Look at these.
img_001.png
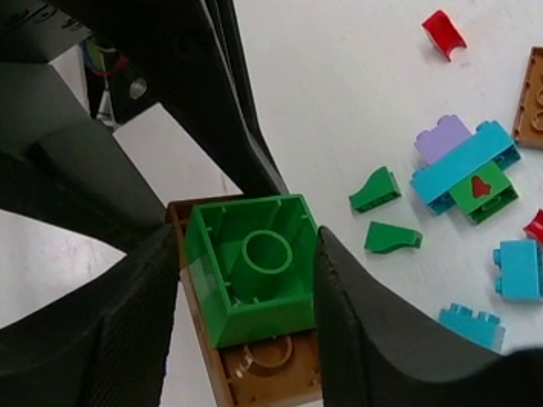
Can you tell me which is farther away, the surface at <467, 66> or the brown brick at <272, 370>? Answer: The surface at <467, 66>
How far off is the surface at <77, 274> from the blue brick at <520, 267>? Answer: Around 36.9 cm
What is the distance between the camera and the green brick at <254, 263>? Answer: Around 15.8 cm
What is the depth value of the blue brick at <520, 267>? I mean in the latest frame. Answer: Around 33.2 cm
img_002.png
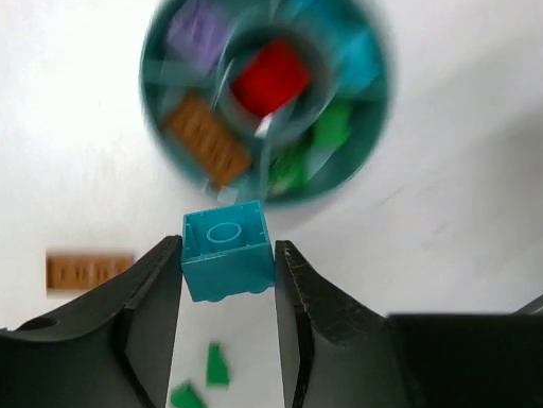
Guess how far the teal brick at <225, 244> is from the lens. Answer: Around 14.8 cm
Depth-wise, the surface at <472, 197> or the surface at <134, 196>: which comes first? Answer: The surface at <134, 196>
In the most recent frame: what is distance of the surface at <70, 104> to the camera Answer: Around 30.9 cm
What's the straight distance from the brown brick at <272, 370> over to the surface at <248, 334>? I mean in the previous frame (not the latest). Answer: Around 1.1 cm
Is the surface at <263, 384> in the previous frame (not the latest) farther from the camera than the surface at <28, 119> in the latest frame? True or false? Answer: False
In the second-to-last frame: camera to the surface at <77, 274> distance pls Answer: Around 53.2 cm
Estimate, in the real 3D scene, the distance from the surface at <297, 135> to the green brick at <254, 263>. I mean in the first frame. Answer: Around 31.1 cm
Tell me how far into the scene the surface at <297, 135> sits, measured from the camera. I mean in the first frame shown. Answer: Around 46.0 cm
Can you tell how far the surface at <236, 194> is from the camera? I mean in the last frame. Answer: Around 30.0 cm
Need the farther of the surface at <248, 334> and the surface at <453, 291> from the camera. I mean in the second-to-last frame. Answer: The surface at <453, 291>
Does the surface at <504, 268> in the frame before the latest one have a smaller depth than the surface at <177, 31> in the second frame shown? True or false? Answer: False
